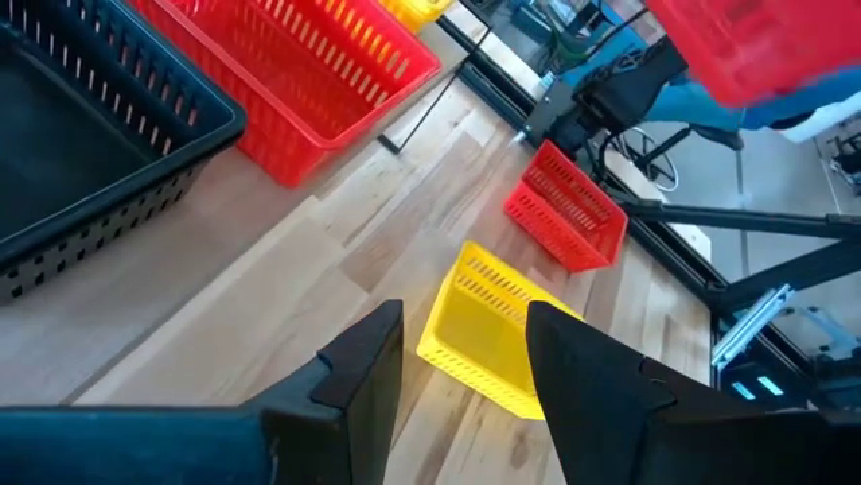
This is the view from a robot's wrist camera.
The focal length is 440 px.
* **hand move to the black basket at x=117, y=119:** left 15.1 centimeters / up 4.3 centimeters / forward 10.3 centimeters
